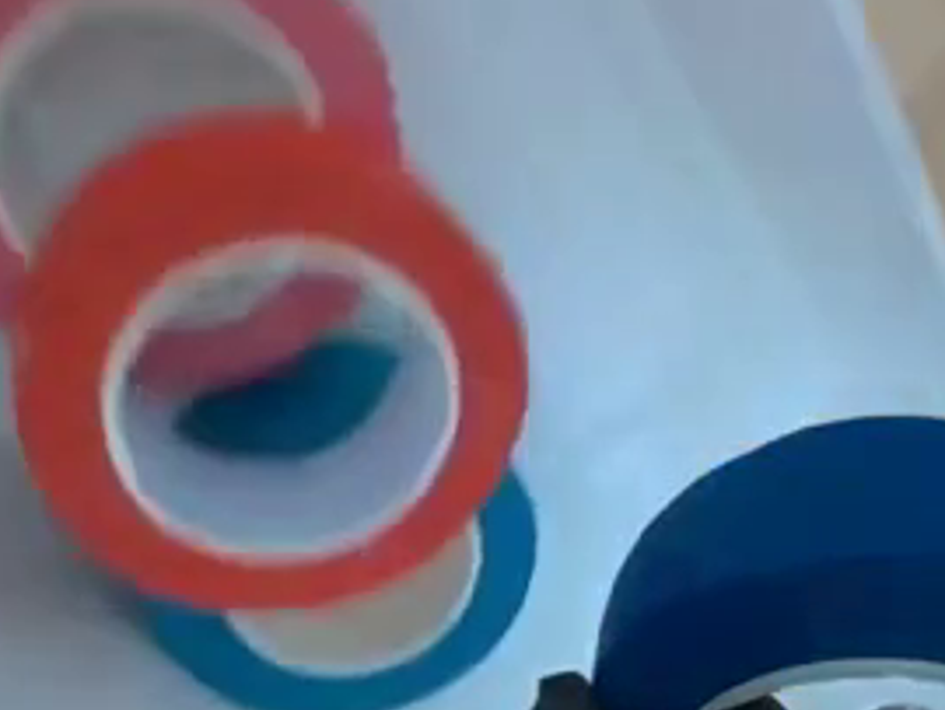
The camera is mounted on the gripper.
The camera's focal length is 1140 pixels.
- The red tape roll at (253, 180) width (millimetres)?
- 61mm
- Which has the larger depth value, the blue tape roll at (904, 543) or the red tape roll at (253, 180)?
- The red tape roll
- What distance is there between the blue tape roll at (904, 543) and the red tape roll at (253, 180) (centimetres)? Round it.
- 8cm
